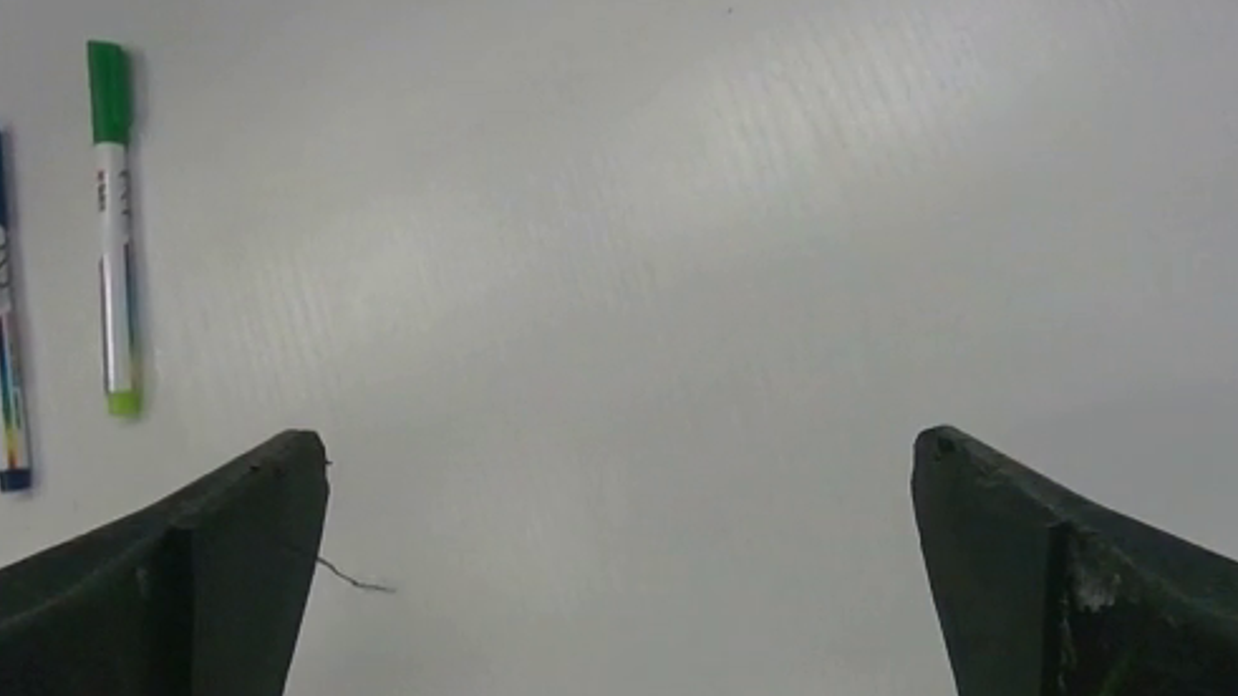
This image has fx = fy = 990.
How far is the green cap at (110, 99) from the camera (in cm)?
37.4
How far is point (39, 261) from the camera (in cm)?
36.8
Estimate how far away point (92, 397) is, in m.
0.355
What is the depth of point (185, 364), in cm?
34.8
